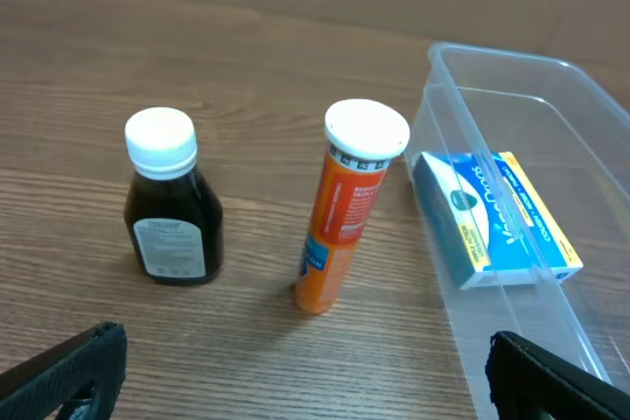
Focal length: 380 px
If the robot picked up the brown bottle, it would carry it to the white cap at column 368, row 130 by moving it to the right in the frame.
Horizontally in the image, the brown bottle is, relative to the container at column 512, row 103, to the left.
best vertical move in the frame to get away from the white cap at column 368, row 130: down
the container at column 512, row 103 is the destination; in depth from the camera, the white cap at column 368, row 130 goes farther
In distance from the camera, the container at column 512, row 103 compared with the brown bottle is farther.
